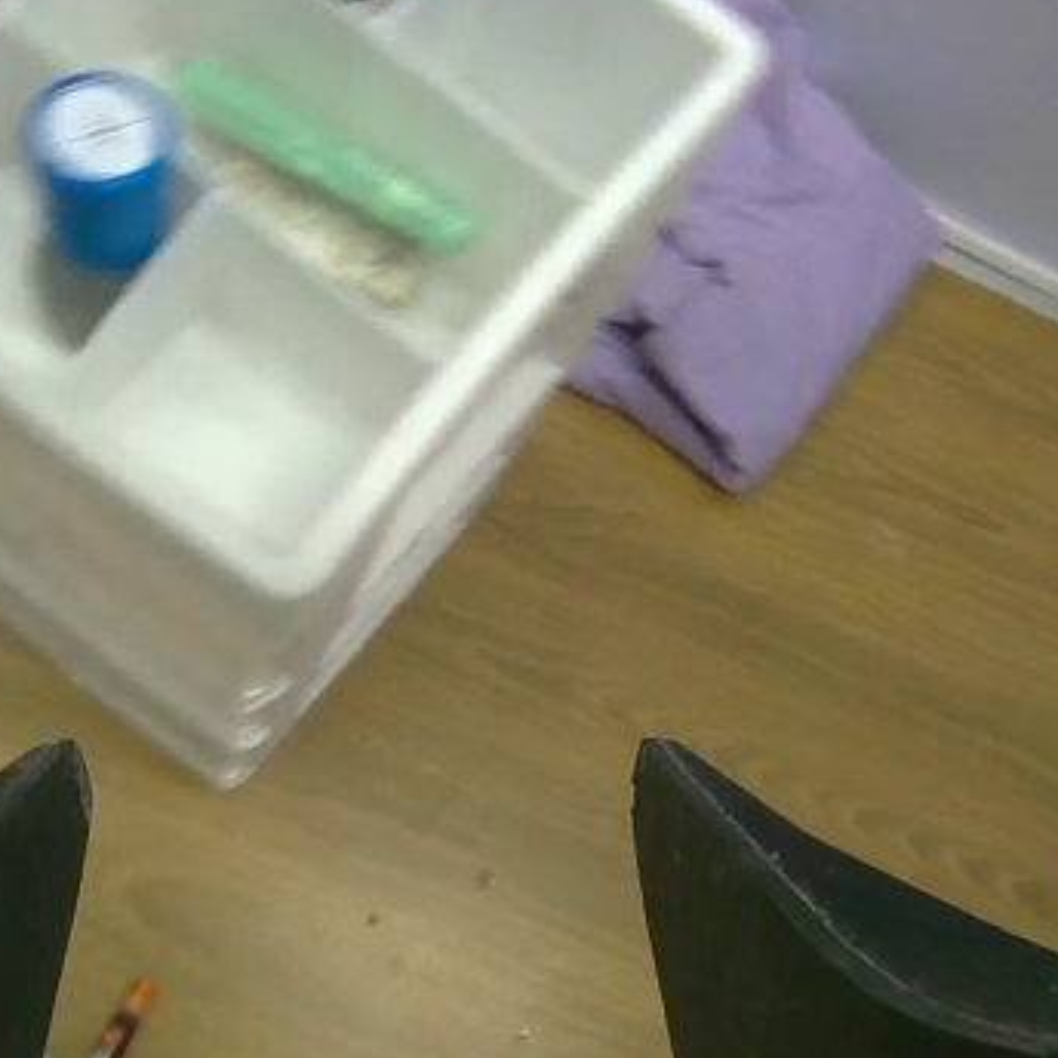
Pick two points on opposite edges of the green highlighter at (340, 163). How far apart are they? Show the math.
Physical size ≈ 8.4 cm
Edges: (176, 73), (472, 236)
Size in pixels = √((472 - 176)² + (236 - 73)²) = 338 px
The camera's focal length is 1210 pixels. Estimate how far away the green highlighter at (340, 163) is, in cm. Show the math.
Depth = focal length × physical size / size in pixels = 1210 × 8.4 / 338 = 30.1 cm
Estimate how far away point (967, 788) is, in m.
0.524
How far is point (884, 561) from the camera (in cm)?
55.2
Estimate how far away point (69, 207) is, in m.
0.238
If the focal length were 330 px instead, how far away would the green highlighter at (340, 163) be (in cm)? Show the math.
Depth = focal length × physical size / size in pixels = 330 × 8.4 / 338 = 8.2 cm
